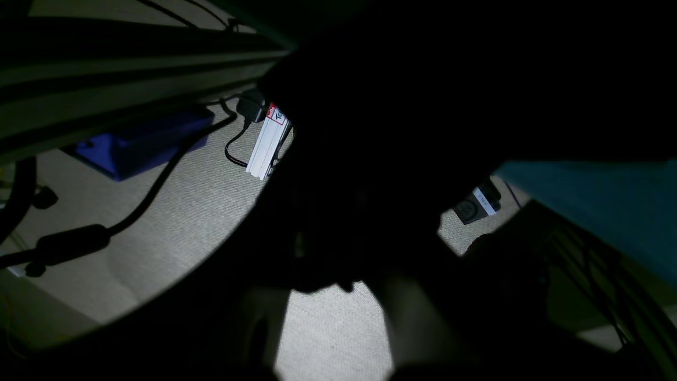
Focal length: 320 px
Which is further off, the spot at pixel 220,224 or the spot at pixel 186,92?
It's the spot at pixel 220,224.
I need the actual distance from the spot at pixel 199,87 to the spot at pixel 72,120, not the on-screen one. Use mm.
roughly 131 millimetres
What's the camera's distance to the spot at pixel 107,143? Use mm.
Depth: 238 millimetres.
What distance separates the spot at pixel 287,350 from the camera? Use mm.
The spot at pixel 287,350 sits about 1163 millimetres away.
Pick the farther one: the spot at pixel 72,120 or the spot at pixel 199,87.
Looks like the spot at pixel 199,87.
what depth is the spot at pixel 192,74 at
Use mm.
Maybe 272 millimetres.
